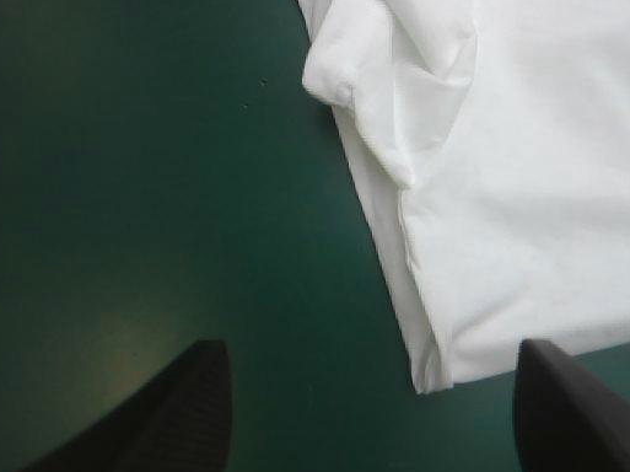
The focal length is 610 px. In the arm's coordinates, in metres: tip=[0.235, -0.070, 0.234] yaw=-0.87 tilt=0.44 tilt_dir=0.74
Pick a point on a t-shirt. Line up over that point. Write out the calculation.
T-shirt: pixel (571, 181)
Spot straight below the gripper: (381, 317)
Error right in the picture ≈ 0.090 m
Error up in the picture ≈ 0.062 m
Picture right, in the arm's axes = (cos(yaw), sin(yaw)) = (cos(-0.87), sin(-0.87)) = (0.645, -0.764)
Picture up, in the arm's axes = (-sin(yaw), cos(yaw)) = (0.764, 0.645)
Move = error right × picture right + error up × picture up = 0.090 × (0.645, -0.764) + 0.062 × (0.764, 0.645) = (0.105, -0.029) m
New position = tip + move = (0.235, -0.070) + (0.105, -0.029) = (0.340, -0.099) m
Distance to move = √(0.105² + (-0.029)²) = 0.109 m
Lined up before moving (within 0.02 m)? 0.109 ≥ 0.02, so no
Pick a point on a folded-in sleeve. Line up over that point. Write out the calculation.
Folded-in sleeve: pixel (376, 80)
Spot straight below the gripper: (381, 317)
Error right in the picture ≈ 0.001 m
Error up in the picture ≈ 0.102 m
Picture right, in the arm's axes = (cos(yaw), sin(yaw)) = (cos(-0.87), sin(-0.87)) = (0.645, -0.764)
Picture up, in the arm's axes = (-sin(yaw), cos(yaw)) = (0.764, 0.645)
Move = error right × picture right + error up × picture up = 0.001 × (0.645, -0.764) + 0.102 × (0.764, 0.645) = (0.079, 0.065) m
New position = tip + move = (0.235, -0.070) + (0.079, 0.065) = (0.314, -0.005) m
Distance to move = √(0.079² + 0.065²) = 0.102 m
Lined up before moving (within 0.02 m)? 0.102 ≥ 0.02, so no
